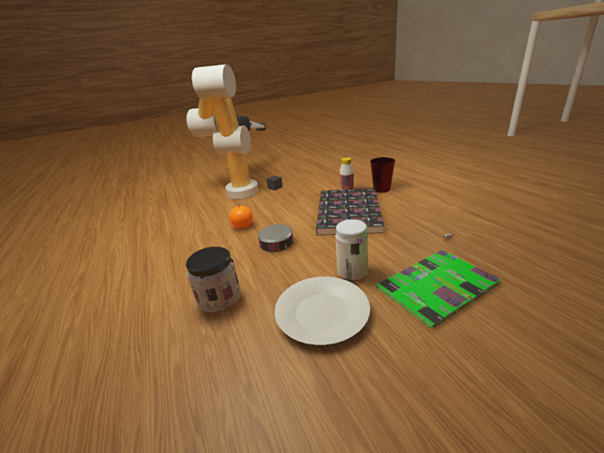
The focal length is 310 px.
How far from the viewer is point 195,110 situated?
971 mm

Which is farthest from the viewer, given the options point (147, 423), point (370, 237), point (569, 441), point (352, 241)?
point (370, 237)

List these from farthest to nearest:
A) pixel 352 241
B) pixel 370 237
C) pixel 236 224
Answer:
1. pixel 236 224
2. pixel 370 237
3. pixel 352 241

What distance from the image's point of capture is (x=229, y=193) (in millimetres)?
1052

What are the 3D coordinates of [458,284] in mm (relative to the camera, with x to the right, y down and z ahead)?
(287, 106, 572)

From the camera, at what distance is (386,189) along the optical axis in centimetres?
97.9

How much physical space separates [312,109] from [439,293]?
2366 mm

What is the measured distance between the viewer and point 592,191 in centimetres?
85.7

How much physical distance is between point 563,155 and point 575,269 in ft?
2.45

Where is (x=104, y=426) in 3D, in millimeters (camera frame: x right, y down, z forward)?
(-262, 265, 413)

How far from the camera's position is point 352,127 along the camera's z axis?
6.064 ft

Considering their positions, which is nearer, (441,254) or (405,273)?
(405,273)

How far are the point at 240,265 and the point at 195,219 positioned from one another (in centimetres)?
32.2

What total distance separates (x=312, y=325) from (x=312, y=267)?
0.555ft

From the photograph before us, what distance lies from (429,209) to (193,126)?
74.6cm

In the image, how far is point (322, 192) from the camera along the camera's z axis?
0.98 m

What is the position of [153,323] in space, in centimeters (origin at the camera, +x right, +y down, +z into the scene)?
(-27.3, 17.8, 57.3)

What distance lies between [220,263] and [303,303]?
0.17 metres

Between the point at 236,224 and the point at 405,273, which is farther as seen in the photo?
the point at 236,224

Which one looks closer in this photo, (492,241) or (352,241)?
(352,241)

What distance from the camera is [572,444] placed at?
0.34m

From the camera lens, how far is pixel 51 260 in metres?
0.81

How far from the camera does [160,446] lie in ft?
1.26
